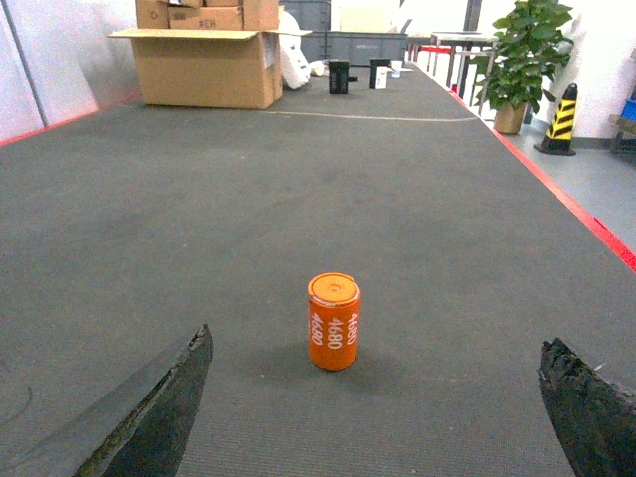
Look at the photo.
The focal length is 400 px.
The depth of the orange cap is 0.336 meters.
